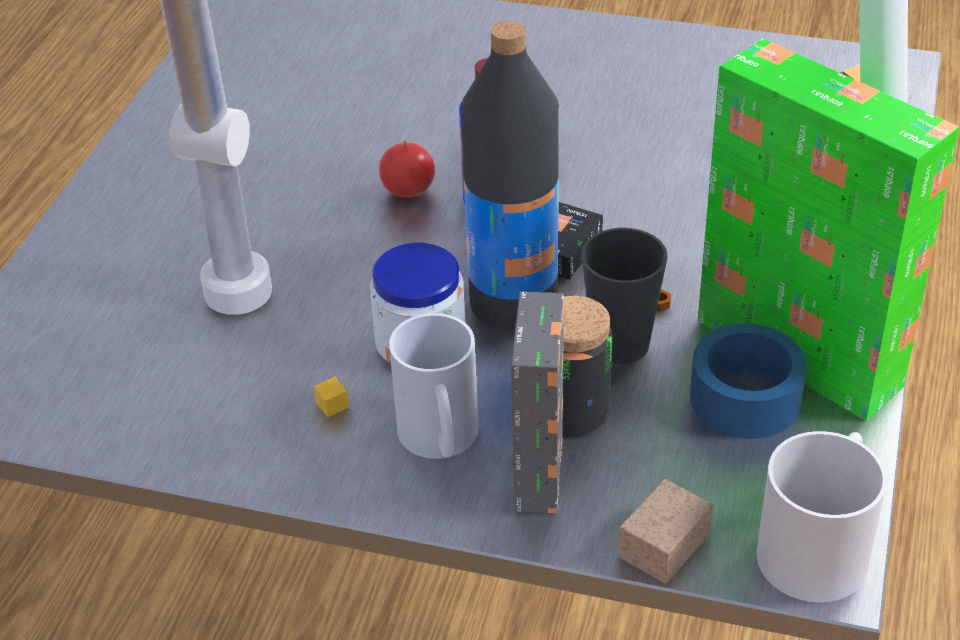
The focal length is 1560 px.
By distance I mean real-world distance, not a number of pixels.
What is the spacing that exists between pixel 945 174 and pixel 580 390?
356mm

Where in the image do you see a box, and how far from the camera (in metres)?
(665,530), 1.277 metres

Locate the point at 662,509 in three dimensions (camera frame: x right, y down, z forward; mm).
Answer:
(151, 157, 1294)

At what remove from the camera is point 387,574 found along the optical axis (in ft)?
7.630

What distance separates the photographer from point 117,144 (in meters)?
1.771

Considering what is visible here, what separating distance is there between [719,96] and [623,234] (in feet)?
0.576

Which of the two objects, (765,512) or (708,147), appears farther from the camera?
(708,147)

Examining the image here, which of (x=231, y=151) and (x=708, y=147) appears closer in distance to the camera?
(x=231, y=151)

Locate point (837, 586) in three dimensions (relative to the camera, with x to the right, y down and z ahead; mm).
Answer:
(288, 215, 1256)

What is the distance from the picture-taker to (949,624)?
7.310 feet

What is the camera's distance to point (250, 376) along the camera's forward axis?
1.483 metres

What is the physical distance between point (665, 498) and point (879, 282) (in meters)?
0.257

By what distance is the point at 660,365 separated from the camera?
4.849ft

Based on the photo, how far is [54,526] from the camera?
2415mm

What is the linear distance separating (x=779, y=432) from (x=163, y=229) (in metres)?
0.683

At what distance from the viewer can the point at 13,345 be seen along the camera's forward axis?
60.07 inches

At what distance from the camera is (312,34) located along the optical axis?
1.933 m

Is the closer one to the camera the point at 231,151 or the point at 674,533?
the point at 674,533
